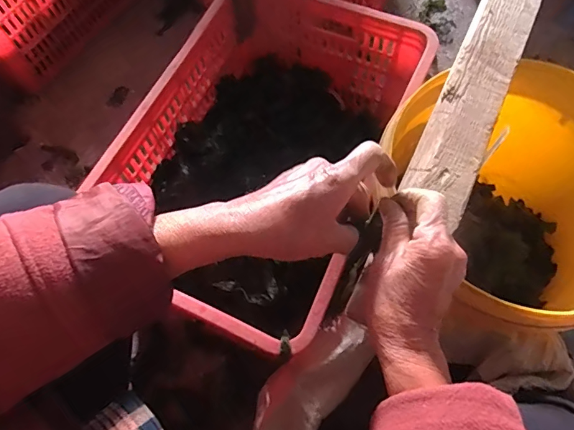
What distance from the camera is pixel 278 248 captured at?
320 mm

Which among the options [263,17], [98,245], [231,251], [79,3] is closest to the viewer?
[98,245]

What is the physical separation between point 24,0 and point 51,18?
0.080 metres

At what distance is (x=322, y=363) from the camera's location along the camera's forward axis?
1.649 feet

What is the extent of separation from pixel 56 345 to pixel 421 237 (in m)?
0.258

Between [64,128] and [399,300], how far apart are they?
99.0 cm

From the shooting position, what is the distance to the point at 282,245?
0.319m

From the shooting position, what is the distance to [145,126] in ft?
2.078

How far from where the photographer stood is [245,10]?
0.777m

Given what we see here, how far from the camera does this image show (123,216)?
29.0 cm

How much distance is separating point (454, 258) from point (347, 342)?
0.240 metres

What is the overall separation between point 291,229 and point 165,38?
0.978 meters

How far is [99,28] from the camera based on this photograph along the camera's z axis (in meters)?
1.048

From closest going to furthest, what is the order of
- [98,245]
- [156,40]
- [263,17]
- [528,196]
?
[98,245], [528,196], [263,17], [156,40]

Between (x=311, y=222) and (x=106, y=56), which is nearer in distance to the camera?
(x=311, y=222)

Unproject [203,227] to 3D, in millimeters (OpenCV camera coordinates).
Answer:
(-57, 9, 300)

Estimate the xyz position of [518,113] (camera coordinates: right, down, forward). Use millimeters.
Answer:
(345, -152, 648)

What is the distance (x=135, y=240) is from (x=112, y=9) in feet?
3.203

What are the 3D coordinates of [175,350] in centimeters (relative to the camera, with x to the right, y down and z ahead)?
(-18.7, 22.8, 74.8)

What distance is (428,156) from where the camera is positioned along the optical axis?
43.8 centimetres

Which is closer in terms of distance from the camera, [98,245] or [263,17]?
[98,245]

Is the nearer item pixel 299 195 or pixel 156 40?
pixel 299 195

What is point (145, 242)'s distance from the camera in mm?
286
